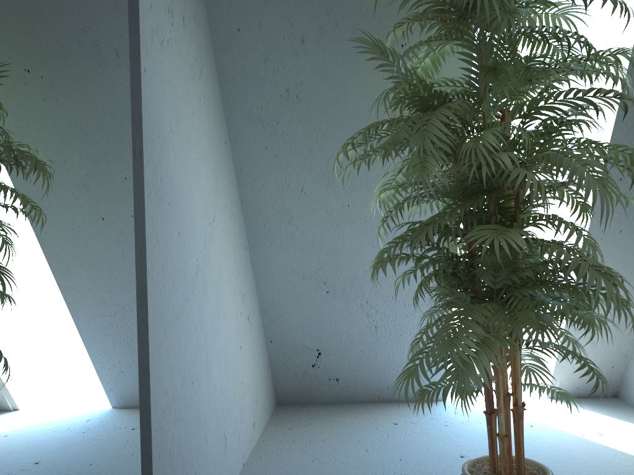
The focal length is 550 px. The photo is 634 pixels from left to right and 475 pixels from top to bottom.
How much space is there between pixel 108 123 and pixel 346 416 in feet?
8.33

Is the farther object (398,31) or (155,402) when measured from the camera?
(398,31)

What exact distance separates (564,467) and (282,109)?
2.05m

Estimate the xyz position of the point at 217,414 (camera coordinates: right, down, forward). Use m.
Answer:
(-0.40, 0.71, 2.20)

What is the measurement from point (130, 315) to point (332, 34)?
58.7 inches

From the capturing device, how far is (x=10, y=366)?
0.94 m

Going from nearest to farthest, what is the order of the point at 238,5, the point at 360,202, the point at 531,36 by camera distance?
1. the point at 531,36
2. the point at 238,5
3. the point at 360,202

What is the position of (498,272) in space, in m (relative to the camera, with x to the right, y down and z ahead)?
(0.57, 0.11, 1.71)

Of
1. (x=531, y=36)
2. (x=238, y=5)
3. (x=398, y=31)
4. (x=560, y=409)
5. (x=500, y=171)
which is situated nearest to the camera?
(x=500, y=171)

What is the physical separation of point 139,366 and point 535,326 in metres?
1.06

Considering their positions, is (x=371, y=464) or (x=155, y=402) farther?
(x=371, y=464)

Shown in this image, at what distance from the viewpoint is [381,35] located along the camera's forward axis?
2324 mm

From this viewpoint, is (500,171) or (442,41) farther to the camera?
(442,41)

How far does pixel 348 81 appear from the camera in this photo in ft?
8.01

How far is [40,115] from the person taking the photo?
41.9 inches

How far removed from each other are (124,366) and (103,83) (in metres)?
0.70

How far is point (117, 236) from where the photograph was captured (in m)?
1.38

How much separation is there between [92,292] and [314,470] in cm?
168

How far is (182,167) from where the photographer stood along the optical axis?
6.17ft

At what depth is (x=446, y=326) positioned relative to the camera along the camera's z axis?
59.0 inches

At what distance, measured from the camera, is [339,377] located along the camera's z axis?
11.6ft

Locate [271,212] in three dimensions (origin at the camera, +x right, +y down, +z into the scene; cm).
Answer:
(-24, -13, 285)

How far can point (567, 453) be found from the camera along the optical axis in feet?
8.60
